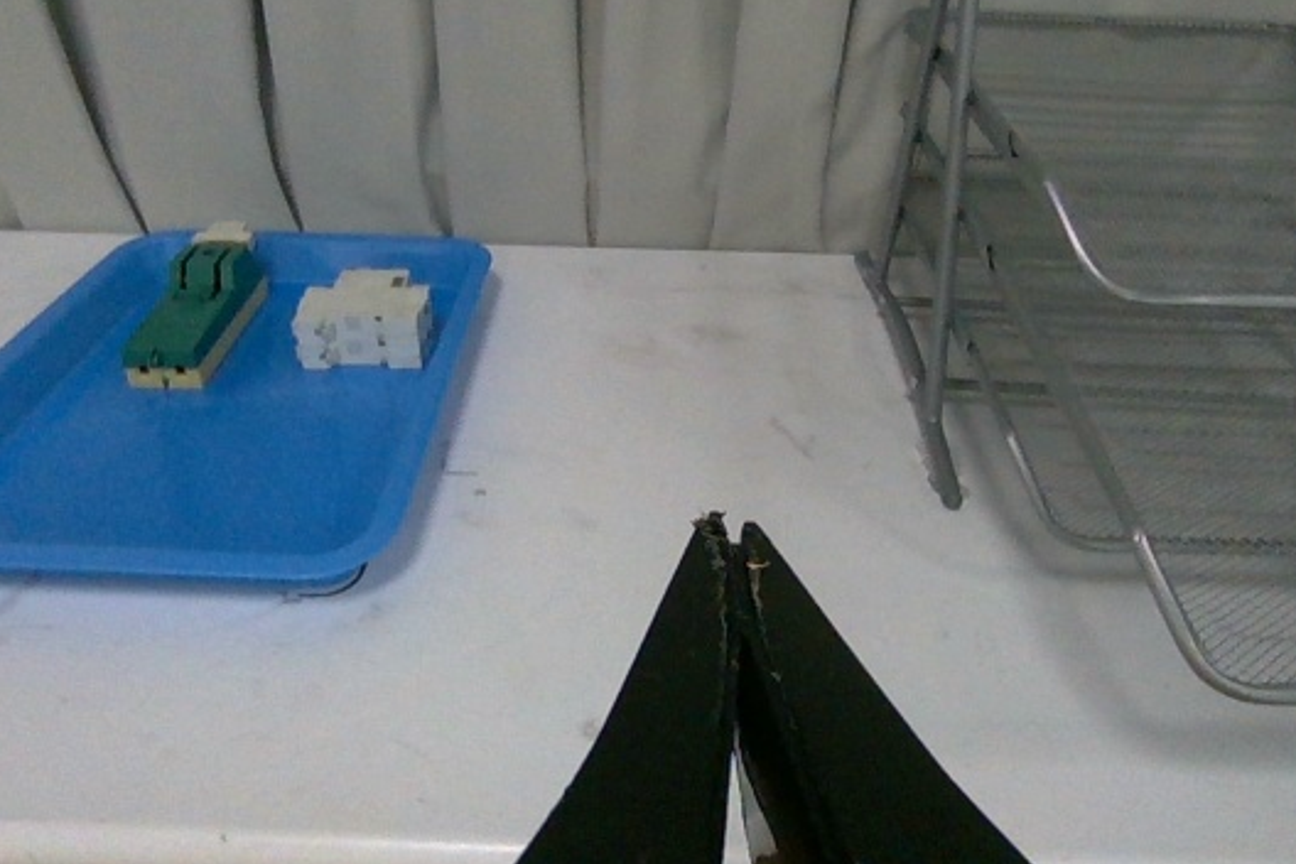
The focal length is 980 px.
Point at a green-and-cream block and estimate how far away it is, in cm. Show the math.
Pixel: (200, 315)
Endpoints: (166, 293), (237, 341)
Size in the image = sqrt((237 - 166)^2 + (341 - 293)^2) = 86 px
Real size ≈ 5.5 cm
Depth = focal length * real size / size in the image = 980 * 5.5 / 86 = 62.7 cm
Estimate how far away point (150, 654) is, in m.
0.420
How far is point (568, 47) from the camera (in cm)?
66.2
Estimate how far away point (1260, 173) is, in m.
0.666
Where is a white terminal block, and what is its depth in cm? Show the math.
Pixel: (362, 320)
Endpoints: (293, 319), (430, 319)
Size in the image = 430 - 293 = 137 px
Real size ≈ 8.2 cm
Depth = focal length * real size / size in the image = 980 * 8.2 / 137 = 58.7 cm
